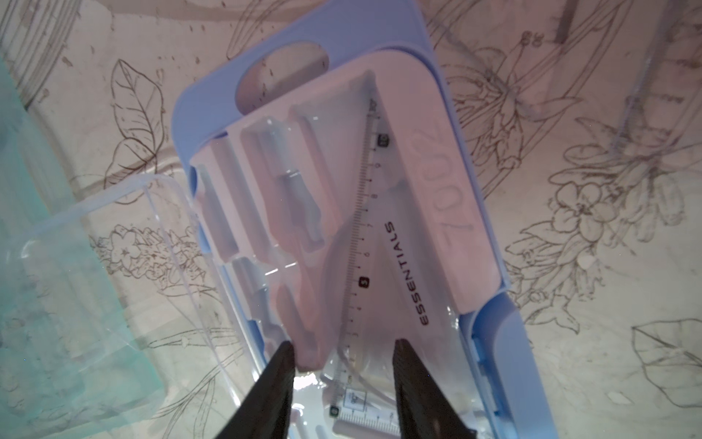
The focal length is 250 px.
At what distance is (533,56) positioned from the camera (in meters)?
0.09

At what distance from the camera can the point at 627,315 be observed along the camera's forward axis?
0.09m

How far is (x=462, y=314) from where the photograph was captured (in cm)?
8.6

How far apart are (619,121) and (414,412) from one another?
11.4cm

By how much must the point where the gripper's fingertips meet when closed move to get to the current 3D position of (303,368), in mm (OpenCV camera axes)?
(-17, 7, 4)

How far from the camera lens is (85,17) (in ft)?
0.38

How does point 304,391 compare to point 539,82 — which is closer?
point 539,82

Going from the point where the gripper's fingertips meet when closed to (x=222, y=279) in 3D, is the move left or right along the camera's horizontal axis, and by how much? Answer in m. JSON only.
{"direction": "left", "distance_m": 0.060}

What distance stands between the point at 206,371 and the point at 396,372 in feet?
0.35

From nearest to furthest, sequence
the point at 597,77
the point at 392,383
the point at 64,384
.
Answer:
the point at 597,77 → the point at 392,383 → the point at 64,384

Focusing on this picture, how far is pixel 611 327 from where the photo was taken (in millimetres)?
95

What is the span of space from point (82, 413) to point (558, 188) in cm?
28.0

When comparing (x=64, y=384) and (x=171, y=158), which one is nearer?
(x=171, y=158)

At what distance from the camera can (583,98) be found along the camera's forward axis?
0.09 meters

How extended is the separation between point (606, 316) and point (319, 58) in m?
0.15

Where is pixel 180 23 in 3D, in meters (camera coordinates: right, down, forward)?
(-0.072, -0.078, 0.108)

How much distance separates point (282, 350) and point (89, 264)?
0.426 feet

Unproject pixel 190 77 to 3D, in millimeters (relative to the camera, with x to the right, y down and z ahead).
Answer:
(-69, -58, 111)

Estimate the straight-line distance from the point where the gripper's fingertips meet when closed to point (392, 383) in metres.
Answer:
0.03

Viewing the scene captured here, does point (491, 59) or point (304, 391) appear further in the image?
point (304, 391)

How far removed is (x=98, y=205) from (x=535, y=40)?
0.681ft

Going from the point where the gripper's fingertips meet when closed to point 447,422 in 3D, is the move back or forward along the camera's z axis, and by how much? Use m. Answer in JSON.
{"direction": "back", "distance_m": 0.036}

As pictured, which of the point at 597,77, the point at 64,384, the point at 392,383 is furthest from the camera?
the point at 64,384

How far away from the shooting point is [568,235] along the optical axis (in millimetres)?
94

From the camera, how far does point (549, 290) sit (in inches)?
3.83

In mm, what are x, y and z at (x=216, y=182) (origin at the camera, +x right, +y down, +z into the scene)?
(-48, -11, 93)

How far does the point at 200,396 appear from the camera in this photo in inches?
5.32
